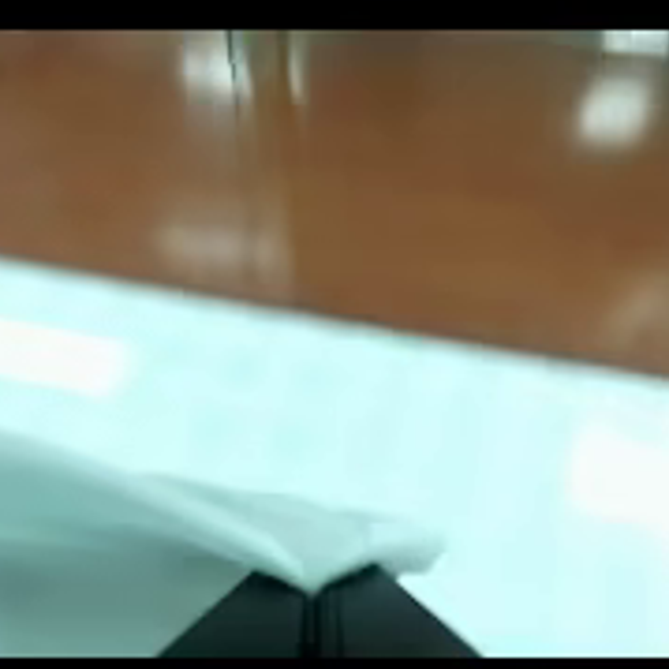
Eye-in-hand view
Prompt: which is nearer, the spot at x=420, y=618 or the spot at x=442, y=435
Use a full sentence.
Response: Comparing how far the spot at x=420, y=618 and the spot at x=442, y=435 are from the camera, the nearer is the spot at x=420, y=618.

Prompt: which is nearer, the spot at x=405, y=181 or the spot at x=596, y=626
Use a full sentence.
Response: Comparing how far the spot at x=405, y=181 and the spot at x=596, y=626 are from the camera, the nearer is the spot at x=596, y=626.

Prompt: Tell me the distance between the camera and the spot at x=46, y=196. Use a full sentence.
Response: The spot at x=46, y=196 lies at roughly 91.3 cm from the camera.

